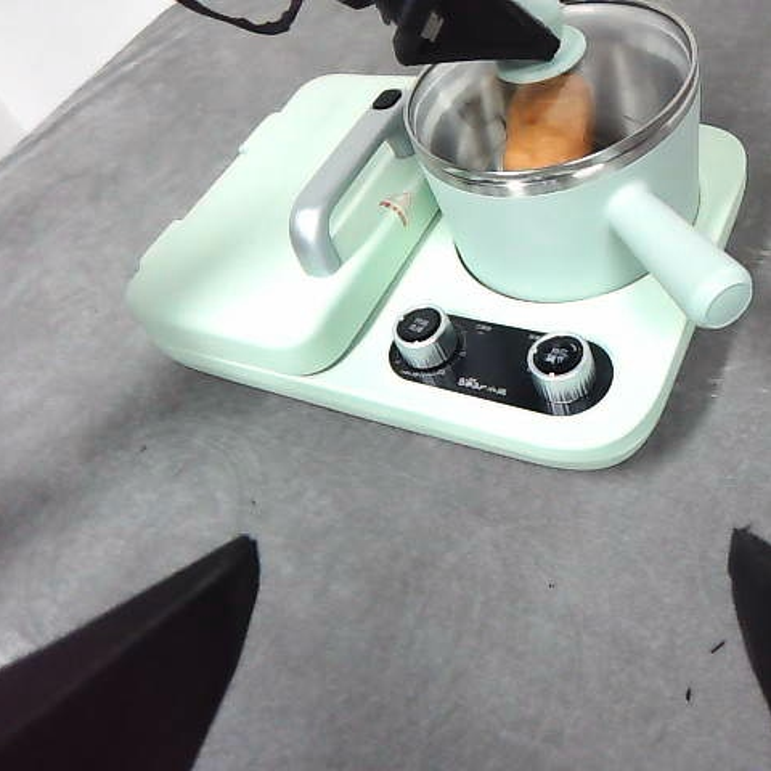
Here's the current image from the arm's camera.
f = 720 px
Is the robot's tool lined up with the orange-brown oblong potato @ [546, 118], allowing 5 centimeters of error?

No

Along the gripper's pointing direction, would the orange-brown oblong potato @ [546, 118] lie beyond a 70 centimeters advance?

No

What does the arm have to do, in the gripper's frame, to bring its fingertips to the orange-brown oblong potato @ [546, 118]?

Right: 2.8 centimeters, up: 6.4 centimeters, forward: 30.0 centimeters

